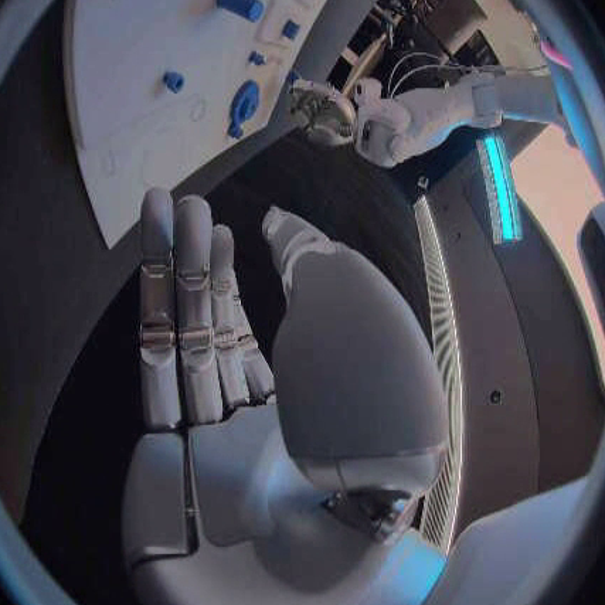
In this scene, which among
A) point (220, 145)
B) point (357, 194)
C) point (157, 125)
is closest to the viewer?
point (157, 125)

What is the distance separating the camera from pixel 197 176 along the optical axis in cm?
25.9

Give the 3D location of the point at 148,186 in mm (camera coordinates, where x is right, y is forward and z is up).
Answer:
(-174, 157, 106)

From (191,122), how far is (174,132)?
0.090ft

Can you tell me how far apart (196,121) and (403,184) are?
3002 mm

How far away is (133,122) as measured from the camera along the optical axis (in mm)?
89

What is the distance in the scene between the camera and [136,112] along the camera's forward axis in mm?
85

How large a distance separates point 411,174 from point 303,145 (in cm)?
192.9

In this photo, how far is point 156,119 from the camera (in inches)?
4.38

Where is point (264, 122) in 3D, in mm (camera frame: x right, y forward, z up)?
(-81, 354, 328)

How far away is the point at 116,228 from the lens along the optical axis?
5.52 inches

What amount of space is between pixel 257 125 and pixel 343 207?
1.094 m

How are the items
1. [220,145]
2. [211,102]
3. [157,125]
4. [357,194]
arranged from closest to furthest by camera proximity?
[157,125]
[211,102]
[220,145]
[357,194]

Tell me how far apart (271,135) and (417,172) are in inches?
108.48

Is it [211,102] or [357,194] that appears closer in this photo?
[211,102]

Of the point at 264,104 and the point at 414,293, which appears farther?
the point at 414,293

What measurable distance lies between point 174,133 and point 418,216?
2.929 m

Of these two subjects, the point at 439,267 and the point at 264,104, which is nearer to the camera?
the point at 264,104

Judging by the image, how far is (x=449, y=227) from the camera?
5.820 ft

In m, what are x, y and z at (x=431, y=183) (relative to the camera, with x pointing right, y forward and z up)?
(1.948, 2.288, 1.374)

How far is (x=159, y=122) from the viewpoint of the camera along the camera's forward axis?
0.117 meters

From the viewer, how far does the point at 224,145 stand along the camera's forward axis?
267 millimetres

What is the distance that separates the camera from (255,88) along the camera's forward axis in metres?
0.213
